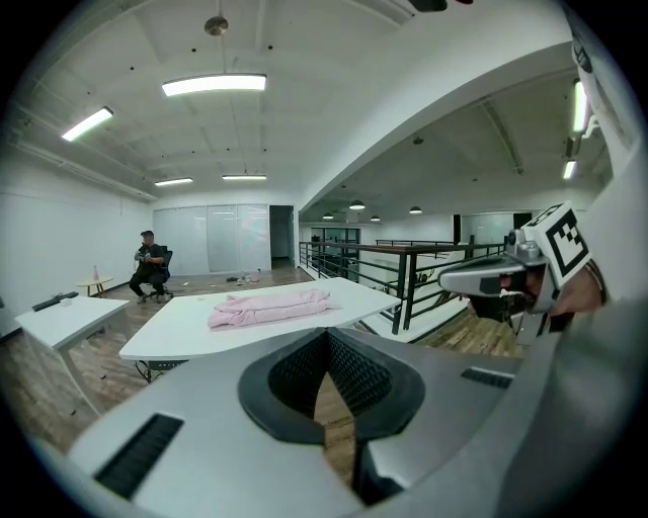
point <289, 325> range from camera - 48.8 centimeters
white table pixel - <192, 332>
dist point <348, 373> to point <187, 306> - 77.3 centimeters
